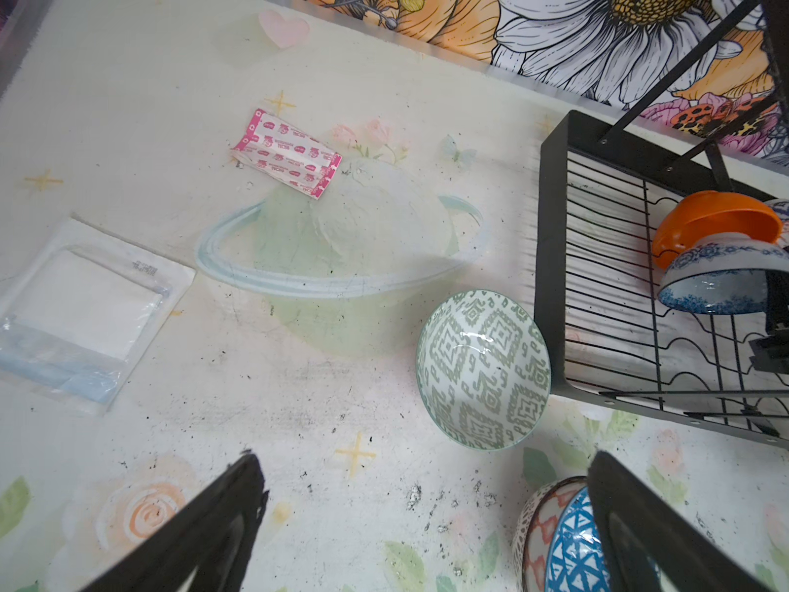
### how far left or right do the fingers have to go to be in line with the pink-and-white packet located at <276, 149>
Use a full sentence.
I need to move sideways to line up with the pink-and-white packet located at <276, 149>, and the move is 14.2 cm to the left.

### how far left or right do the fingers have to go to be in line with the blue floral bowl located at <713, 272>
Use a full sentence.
I need to move sideways to line up with the blue floral bowl located at <713, 272>, and the move is 27.3 cm to the right.

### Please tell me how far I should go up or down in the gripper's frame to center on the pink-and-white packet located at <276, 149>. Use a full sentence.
For the arm to point straight at the pink-and-white packet located at <276, 149>, its up/down shift in the end effector's frame is 5.3 cm up.

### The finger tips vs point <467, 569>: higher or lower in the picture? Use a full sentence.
The finger tips are higher in the picture.

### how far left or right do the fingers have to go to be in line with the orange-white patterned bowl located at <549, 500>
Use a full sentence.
I need to move sideways to line up with the orange-white patterned bowl located at <549, 500>, and the move is 9.2 cm to the right.

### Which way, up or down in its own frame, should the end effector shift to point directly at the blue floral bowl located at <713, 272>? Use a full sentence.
In the tool frame, the vertical direction toward the blue floral bowl located at <713, 272> is down.

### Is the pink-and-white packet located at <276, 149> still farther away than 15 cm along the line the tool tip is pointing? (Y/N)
Y

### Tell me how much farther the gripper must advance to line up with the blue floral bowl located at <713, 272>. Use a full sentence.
The approach-axis offset between the TCP and the blue floral bowl located at <713, 272> is 21.9 cm.

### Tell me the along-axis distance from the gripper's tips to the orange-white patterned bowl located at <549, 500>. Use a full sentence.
The remaining forward travel before the fingers are even with the orange-white patterned bowl located at <549, 500> is 8.9 cm.

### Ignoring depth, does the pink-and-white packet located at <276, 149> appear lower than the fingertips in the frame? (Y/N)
N.

